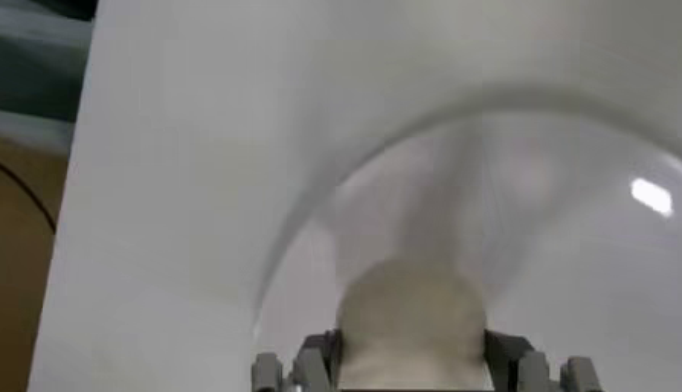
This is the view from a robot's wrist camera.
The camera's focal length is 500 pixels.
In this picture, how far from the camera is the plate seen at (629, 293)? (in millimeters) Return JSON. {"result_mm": 287}
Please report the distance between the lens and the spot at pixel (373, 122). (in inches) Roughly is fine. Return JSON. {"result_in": 12}
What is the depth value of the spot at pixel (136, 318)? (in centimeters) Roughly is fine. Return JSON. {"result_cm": 32}
